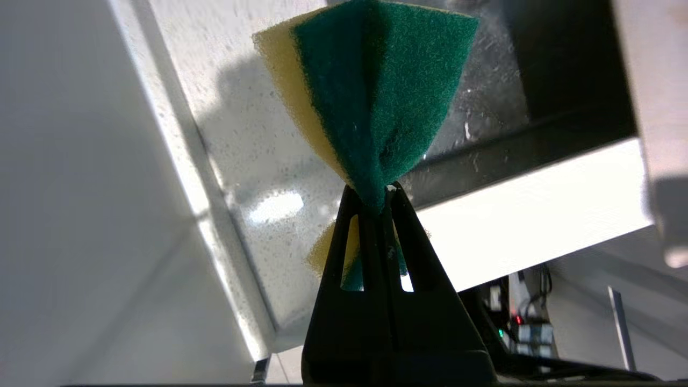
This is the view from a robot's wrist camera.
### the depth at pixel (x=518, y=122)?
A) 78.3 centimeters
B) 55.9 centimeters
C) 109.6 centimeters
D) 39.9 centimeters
B

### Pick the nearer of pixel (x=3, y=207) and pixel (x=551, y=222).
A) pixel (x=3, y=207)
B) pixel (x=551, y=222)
A

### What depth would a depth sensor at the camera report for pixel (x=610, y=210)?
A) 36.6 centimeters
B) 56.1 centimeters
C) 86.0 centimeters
A

